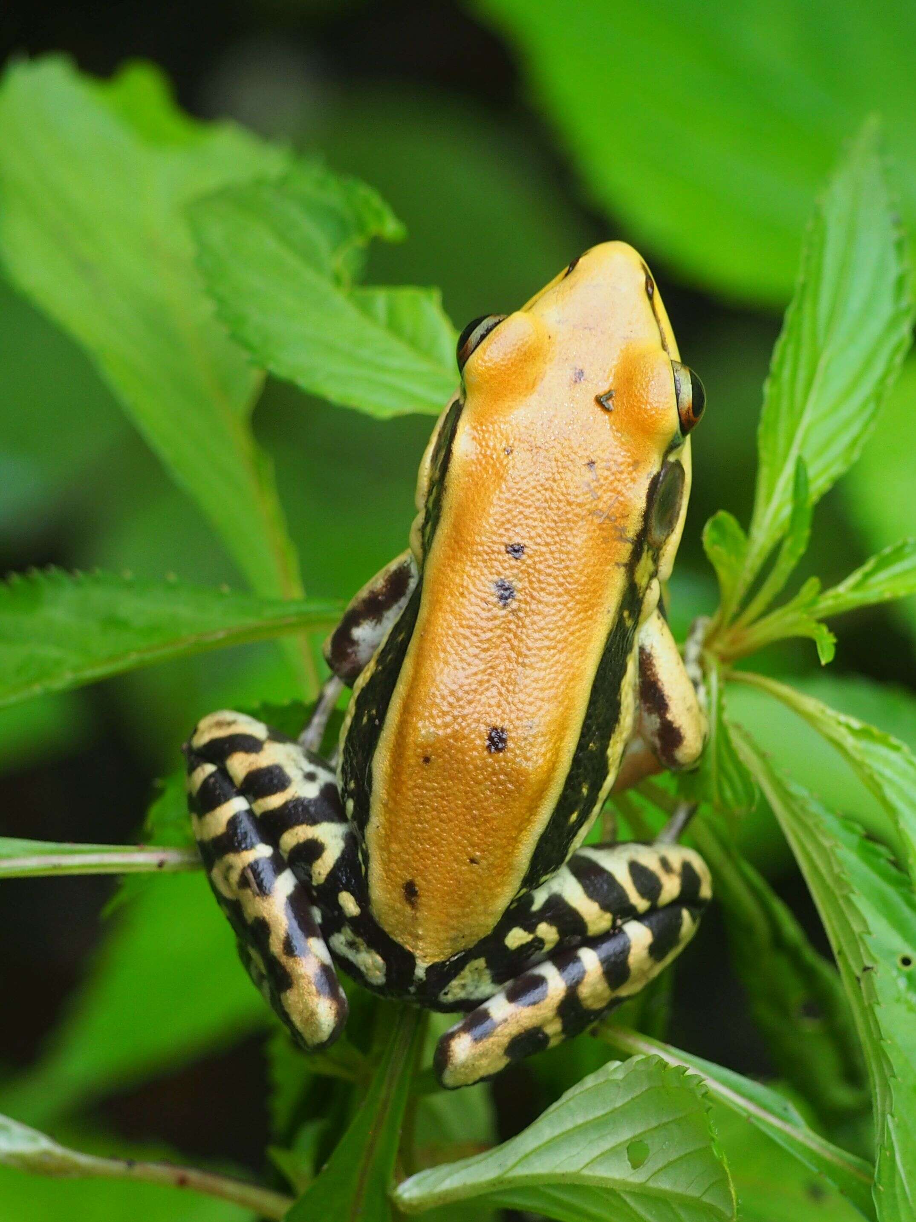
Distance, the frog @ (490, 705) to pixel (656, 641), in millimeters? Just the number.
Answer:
23
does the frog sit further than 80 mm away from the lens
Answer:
yes
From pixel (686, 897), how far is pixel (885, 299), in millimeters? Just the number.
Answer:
54
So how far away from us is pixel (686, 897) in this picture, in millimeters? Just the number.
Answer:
147
